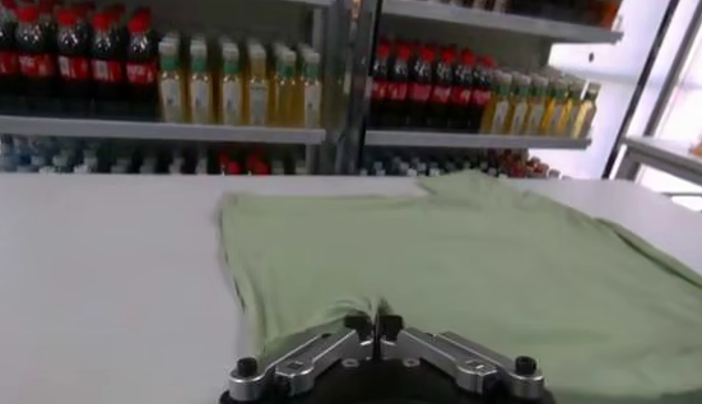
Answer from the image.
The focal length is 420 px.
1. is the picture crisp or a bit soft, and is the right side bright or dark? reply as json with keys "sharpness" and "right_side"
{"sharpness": "a bit soft", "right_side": "bright"}
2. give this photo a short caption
gripper working on a table near drink shelves
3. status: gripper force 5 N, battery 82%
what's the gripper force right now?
5 N
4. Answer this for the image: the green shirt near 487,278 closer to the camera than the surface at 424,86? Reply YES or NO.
YES
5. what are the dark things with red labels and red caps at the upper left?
they're bottles of dark soda, lined up on a shelf.
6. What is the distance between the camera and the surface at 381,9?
103.7 centimeters
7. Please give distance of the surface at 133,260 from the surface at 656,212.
82.0 centimeters
